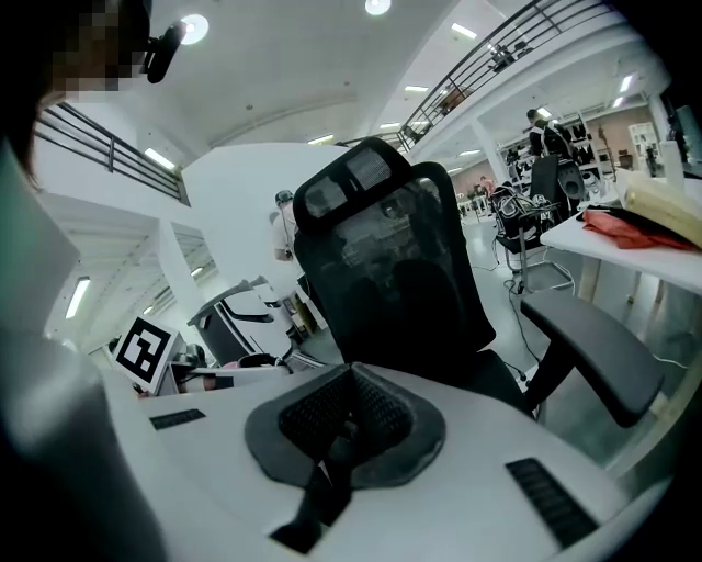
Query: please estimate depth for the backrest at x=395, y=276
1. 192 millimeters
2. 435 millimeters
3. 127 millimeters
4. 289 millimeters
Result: 2
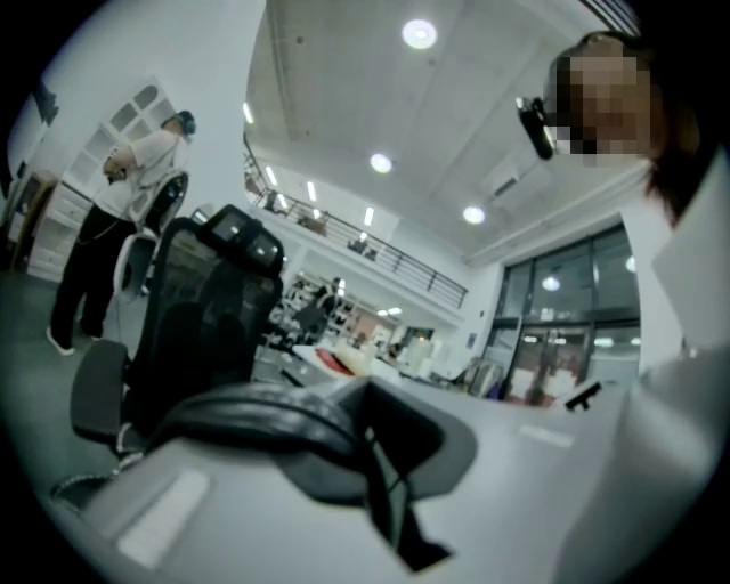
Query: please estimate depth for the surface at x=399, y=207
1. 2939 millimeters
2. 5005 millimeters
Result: 2
